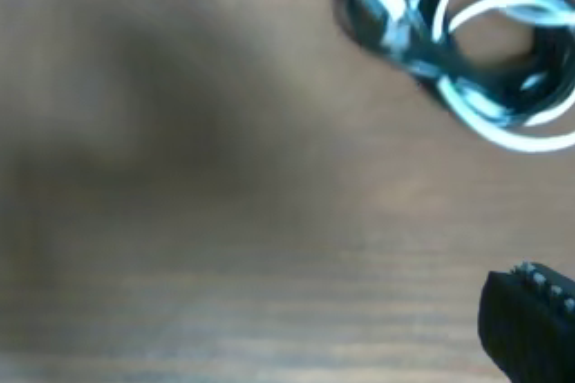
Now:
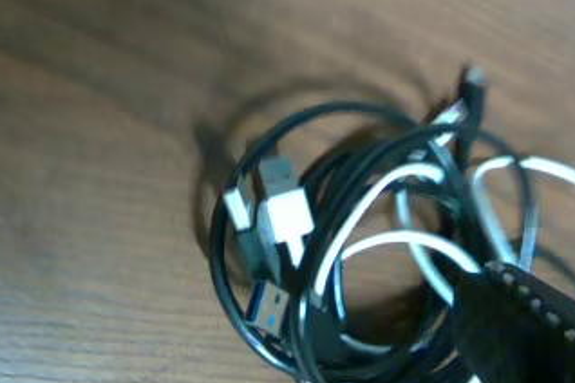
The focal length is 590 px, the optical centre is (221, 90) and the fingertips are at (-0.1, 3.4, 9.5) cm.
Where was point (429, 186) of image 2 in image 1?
out of view
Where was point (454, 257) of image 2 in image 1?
[546, 4]
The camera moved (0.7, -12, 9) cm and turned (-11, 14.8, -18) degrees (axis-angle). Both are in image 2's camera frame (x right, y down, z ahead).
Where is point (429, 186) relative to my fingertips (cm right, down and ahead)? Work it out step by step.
Same point in image 1: out of view, so can't triangulate
Estimated depth ≈ 22.1 cm
Right of the camera = (x - centre x) * depth / focal length = (429 - 221) * 22.1 / 590 = 7.8 cm
Down from the camera = (y - centre y) * depth / focal length = (186 - 90) * 22.1 / 590 = 3.6 cm
From the fingertips = (right, down, depth) - fingertips = (7.8, 3.6, 22.1) - (-0.1, 3.4, 9.5) = (7.9, 0.2, 12.6) cm
Between the fingers? no
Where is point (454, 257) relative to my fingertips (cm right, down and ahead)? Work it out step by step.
Same point in image 1: (546, 4)
Lens distortion: small
Without the rotation = (546, 4) rotated by (11, -14.8, 18) degrees = (403, -23)
Shift in y = -23 - 257 = -280 px
Pixels from centre = -23 - 90 = -113 px
Depth = (focal length * move down - pixels from centre * move ahead) / shift = (590 * (-12) - (-113) * 9) / (-280) = (-7080 - (-1017)) / (-280) = -6063 / (-280) = 21.7 cm
Right of the camera = (x - centre x) * depth / focal length = (454 - 221) * 21.7 / 590 = 8.6 cm
Down from the camera = (y - centre y) * depth / focal length = (257 - 90) * 21.7 / 590 = 6.1 cm
From the fingertips = (right, down, depth) - fingertips = (8.6, 6.1, 21.7) - (-0.1, 3.4, 9.5) = (8.7, 2.7, 12.2) cm
Between the fingers? no
